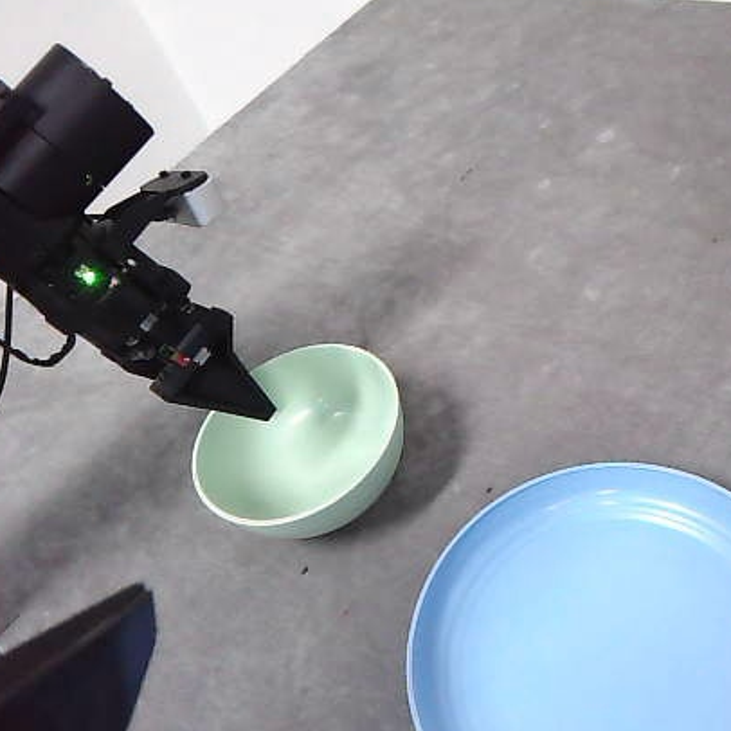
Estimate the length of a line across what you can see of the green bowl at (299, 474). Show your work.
True size ≈ 13.4 cm
Edges: (230, 519), (384, 365)
Size in pixels = sqrt((384 - 230)^2 + (519 - 365)^2) = 218 px
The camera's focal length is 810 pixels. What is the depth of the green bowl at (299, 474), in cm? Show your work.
Depth = focal length * true size / size in pixels = 810 * 13.4 / 218 = 49.8 cm
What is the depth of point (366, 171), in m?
0.74
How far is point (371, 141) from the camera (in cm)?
77.3
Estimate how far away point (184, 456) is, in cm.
58.3
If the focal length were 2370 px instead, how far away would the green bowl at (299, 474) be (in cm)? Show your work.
Depth = focal length * true size / size in pixels = 2370 * 13.4 / 218 = 145.7 cm
